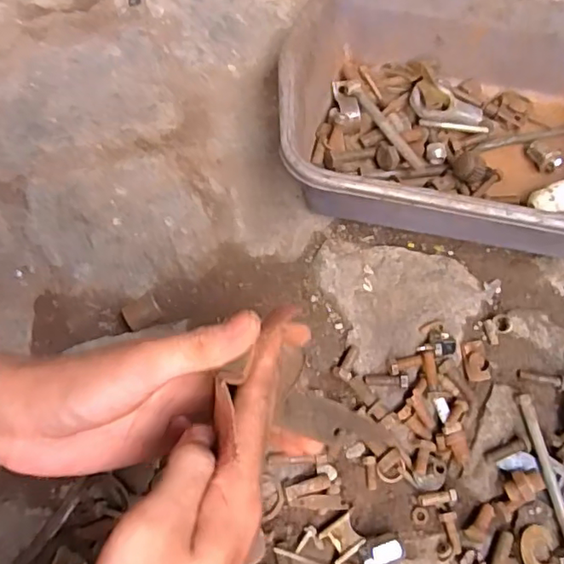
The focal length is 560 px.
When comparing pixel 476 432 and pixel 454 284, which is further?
pixel 454 284

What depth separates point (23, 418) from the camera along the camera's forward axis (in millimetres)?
264

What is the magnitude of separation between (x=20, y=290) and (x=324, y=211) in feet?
0.988

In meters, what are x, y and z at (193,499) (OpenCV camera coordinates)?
(-0.034, 0.086, 0.229)

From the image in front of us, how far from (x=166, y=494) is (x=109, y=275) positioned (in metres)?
0.354

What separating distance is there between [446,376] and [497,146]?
258 mm

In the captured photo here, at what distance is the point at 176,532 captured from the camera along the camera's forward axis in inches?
8.51

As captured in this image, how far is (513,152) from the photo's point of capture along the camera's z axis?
588 millimetres

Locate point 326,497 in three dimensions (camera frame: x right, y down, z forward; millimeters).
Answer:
(38, 176, 467)

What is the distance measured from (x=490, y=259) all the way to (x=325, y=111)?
23.3 centimetres

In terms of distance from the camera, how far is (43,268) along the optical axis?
21.89 inches

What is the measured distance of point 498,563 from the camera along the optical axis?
1.444 ft

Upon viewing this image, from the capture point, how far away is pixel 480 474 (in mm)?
469

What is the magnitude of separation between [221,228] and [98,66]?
24.9 centimetres

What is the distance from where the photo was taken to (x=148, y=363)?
259 mm

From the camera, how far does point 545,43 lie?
1.835ft

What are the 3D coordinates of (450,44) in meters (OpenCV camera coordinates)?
(0.181, -0.255, 0.586)

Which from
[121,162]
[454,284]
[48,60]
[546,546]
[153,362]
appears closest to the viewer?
[153,362]

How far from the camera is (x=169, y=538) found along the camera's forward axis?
0.706 ft

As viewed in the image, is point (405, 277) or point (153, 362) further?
point (405, 277)

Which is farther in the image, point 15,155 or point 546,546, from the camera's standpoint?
point 15,155

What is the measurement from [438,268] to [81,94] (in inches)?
16.87

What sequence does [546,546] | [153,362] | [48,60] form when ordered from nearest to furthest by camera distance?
[153,362], [546,546], [48,60]
